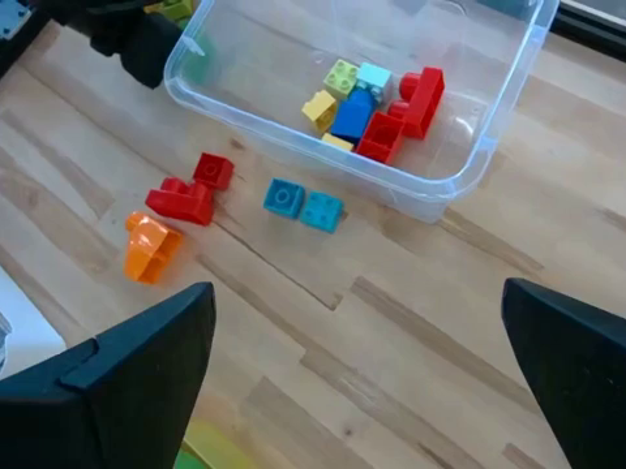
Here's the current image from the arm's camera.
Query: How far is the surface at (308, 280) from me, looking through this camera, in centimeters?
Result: 42 centimeters
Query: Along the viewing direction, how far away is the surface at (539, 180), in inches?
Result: 15 inches
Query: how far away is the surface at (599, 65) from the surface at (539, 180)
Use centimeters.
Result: 13 centimeters
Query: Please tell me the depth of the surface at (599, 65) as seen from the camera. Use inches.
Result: 16 inches
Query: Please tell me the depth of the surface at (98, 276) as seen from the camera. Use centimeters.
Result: 48 centimeters
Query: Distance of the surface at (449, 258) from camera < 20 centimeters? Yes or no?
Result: no
